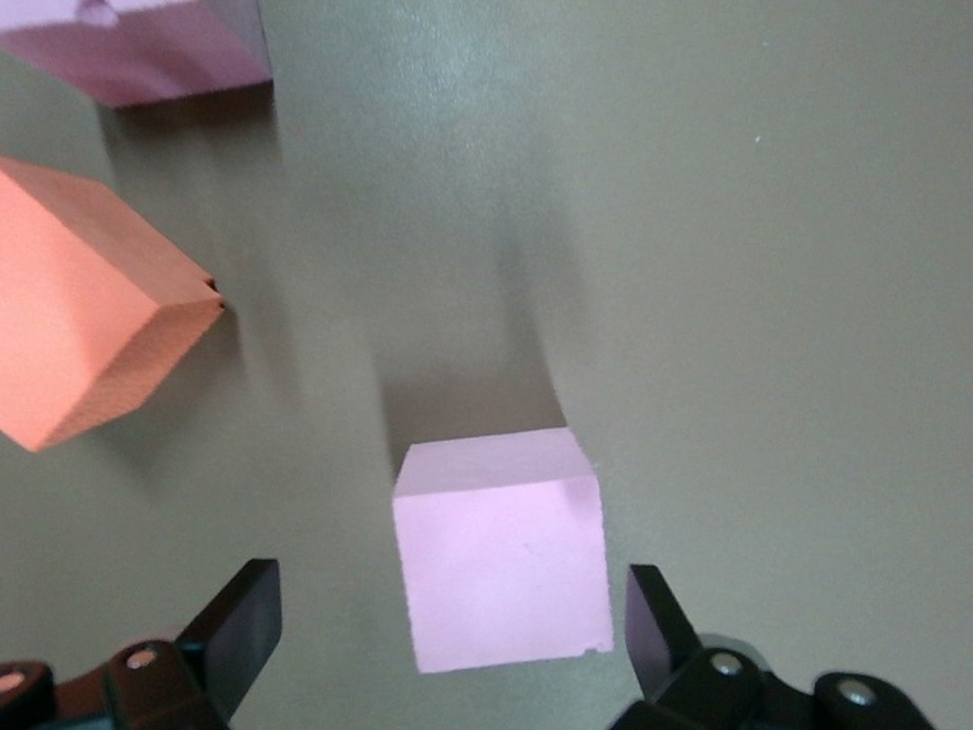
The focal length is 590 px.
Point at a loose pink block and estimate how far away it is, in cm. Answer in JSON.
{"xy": [502, 548], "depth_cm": 17.9}
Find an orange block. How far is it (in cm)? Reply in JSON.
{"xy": [84, 320], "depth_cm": 16.3}
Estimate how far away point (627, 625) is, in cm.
14.8
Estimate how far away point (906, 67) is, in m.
0.222
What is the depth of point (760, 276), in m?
0.231
